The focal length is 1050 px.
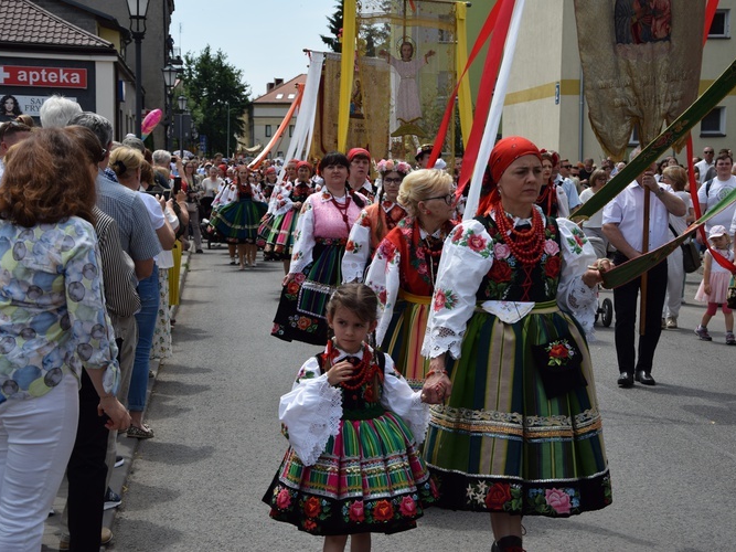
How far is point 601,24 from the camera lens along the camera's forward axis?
22.2 feet

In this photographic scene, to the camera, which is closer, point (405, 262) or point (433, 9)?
point (405, 262)

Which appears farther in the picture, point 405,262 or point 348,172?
point 348,172

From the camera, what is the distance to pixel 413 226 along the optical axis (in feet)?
18.4

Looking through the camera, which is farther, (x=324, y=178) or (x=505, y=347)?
(x=324, y=178)

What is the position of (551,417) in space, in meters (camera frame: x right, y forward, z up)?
(0.77, 4.41, -0.60)

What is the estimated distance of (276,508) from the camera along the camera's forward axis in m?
4.09

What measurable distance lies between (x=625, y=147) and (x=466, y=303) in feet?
9.99

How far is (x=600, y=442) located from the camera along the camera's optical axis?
4.53 metres

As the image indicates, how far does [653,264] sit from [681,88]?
2.47 m

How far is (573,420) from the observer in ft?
14.6

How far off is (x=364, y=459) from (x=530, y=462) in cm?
77

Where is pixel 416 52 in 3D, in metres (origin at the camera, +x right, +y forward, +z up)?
(0.55, 11.91, 2.53)

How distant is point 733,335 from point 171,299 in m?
6.10

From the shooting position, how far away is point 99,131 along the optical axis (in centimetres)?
492

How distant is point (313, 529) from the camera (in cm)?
400

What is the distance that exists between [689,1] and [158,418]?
4.70 m

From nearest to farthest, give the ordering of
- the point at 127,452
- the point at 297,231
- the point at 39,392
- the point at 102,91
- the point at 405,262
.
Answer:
the point at 39,392 < the point at 405,262 < the point at 127,452 < the point at 297,231 < the point at 102,91

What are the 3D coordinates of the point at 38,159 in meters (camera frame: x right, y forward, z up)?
(-1.10, 3.54, 0.39)

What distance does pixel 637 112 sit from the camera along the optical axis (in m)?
6.78

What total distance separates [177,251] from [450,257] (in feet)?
23.6

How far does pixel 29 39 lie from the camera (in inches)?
1246

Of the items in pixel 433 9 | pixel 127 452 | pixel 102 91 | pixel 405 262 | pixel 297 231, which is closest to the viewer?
pixel 405 262
